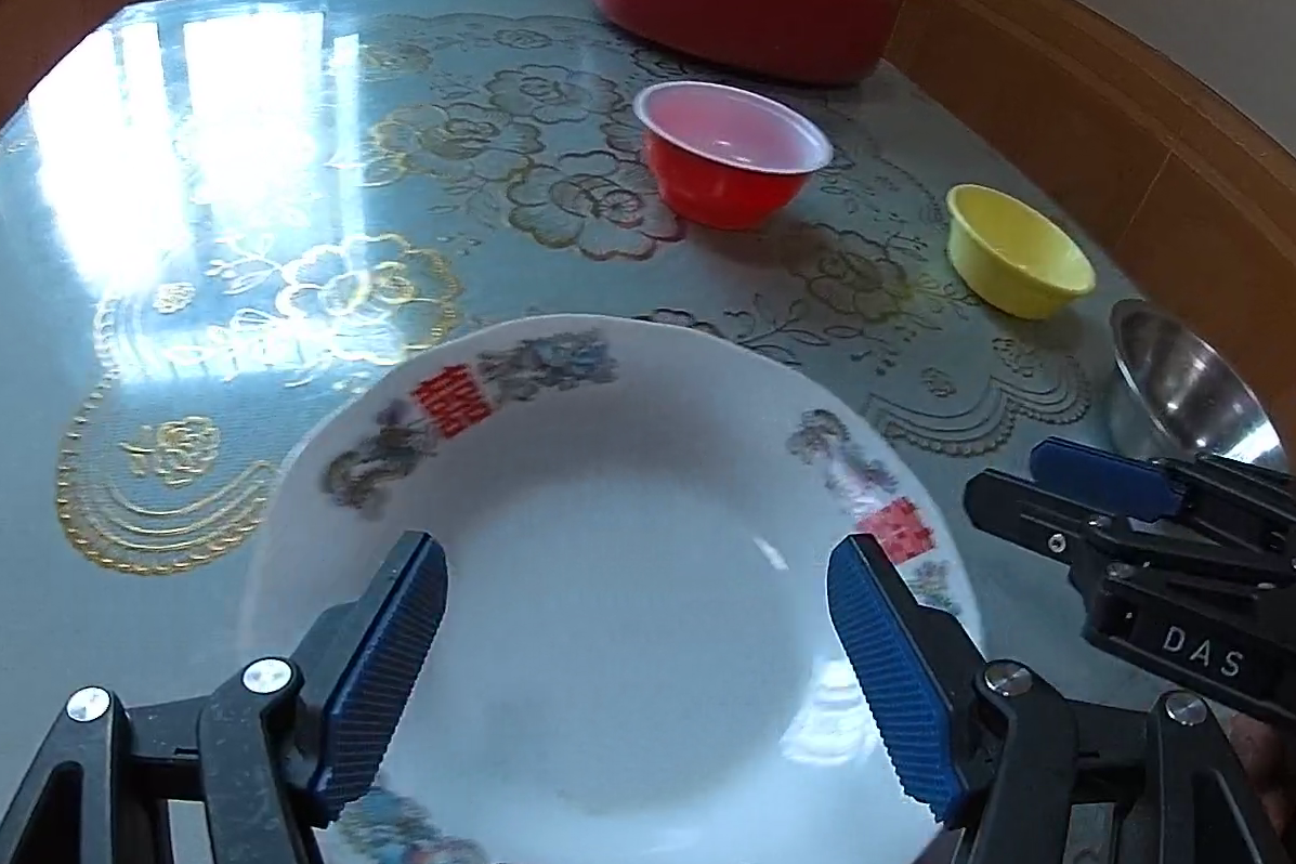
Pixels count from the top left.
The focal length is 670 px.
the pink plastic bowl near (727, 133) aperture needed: 89 millimetres
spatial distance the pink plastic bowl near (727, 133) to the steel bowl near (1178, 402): 352 millimetres
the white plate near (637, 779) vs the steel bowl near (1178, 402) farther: the steel bowl
